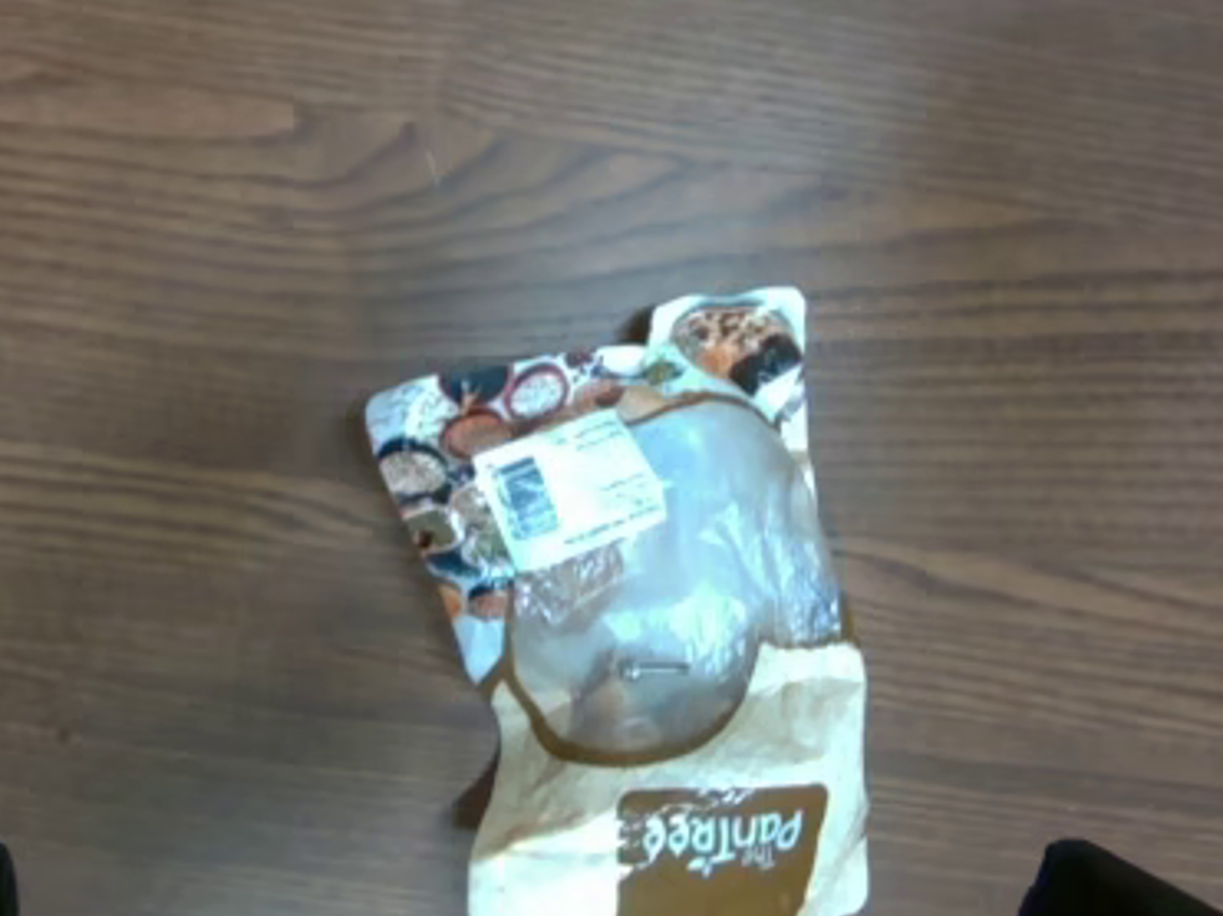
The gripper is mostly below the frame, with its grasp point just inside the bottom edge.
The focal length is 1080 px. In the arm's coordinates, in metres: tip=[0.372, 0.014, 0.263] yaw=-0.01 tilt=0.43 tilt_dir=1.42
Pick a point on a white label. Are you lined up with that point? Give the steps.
White label: at (565, 482)
Spot straight below the gripper: (456, 590)
Gap right in the picture: about 0.032 m
Gap up in the picture: about 0.033 m
Picture right, in the arm's axes = (cos(yaw), sin(yaw)) = (cos(-0.01), sin(-0.01)) = (1.000, -0.010)
Picture up, in the arm's axes = (-sin(yaw), cos(yaw)) = (0.010, 1.000)
Move = gap right * picture right + gap up * picture up = 0.032 * (1.000, -0.010) + 0.033 * (0.010, 1.000) = (0.032, 0.033) m
Target = tip + move = (0.372, 0.014) + (0.032, 0.033) = (0.404, 0.047) m
Distance to move = sqrt(0.032^2 + 0.033^2) = 0.046 m
Lined up (within 0.02 m)? 0.046 >= 0.02, so no
